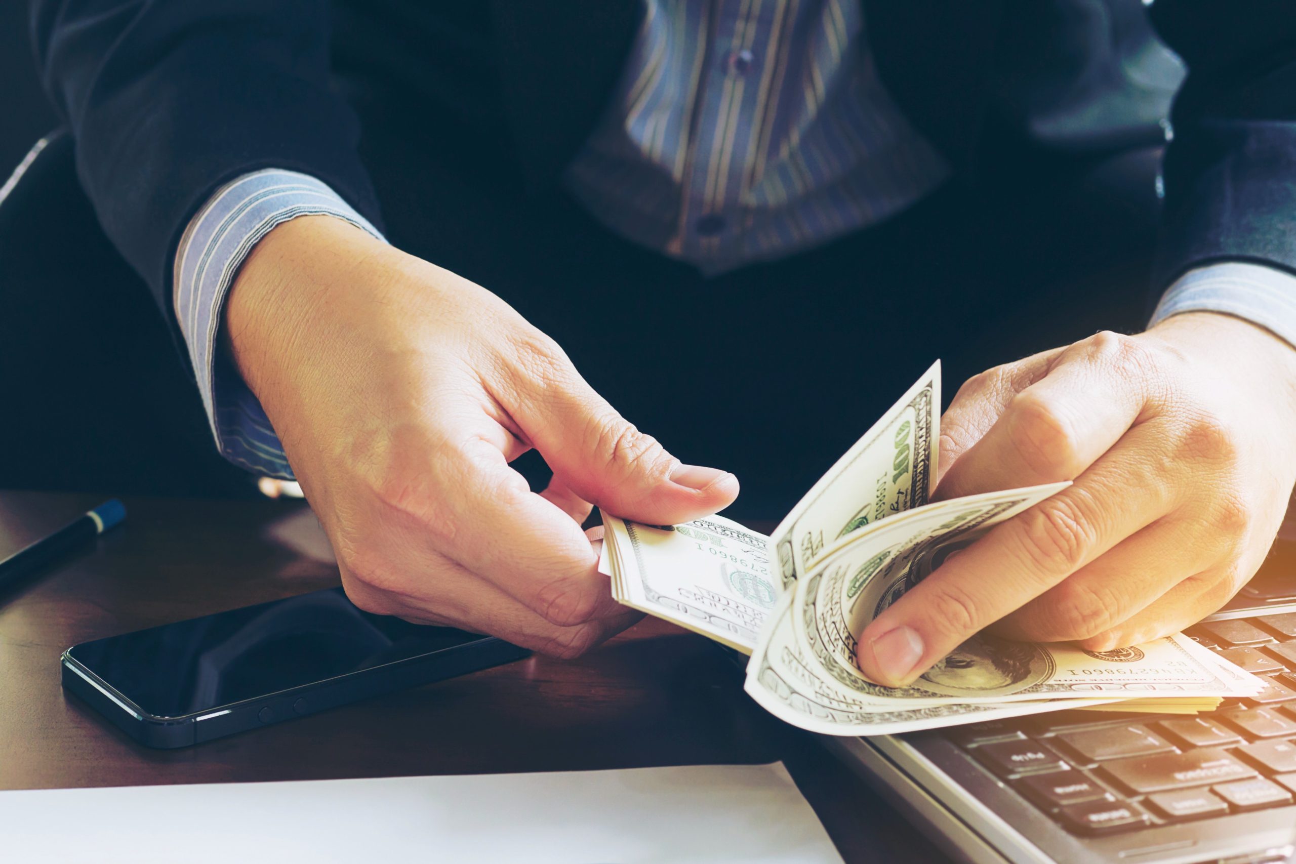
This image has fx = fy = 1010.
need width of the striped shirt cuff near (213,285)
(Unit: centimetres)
8.5
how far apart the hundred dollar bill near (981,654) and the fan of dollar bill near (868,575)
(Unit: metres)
0.041
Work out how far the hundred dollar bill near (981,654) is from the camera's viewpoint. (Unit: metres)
0.255
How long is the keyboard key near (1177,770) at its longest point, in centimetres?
3.0
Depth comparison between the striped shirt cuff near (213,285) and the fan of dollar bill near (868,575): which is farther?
striped shirt cuff
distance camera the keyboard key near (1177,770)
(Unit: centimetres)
20.4
